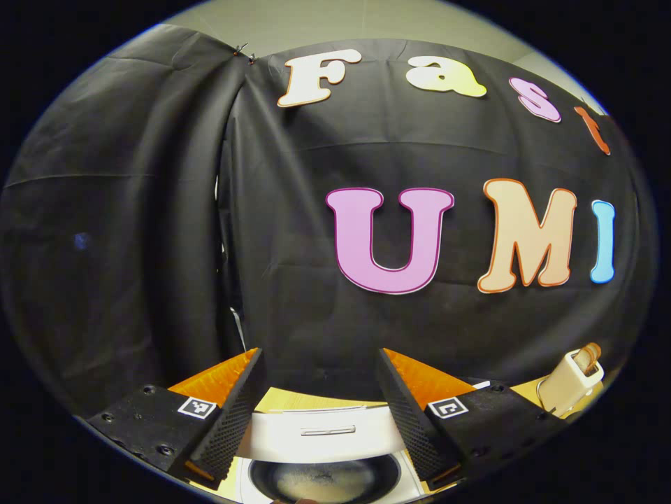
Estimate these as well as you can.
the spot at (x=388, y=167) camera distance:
48cm
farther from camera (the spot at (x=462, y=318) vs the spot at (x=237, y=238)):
the spot at (x=237, y=238)
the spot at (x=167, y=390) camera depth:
6cm
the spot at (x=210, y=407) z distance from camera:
6cm
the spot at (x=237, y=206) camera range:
55cm
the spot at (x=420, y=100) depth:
42cm
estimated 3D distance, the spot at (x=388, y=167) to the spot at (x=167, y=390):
55cm
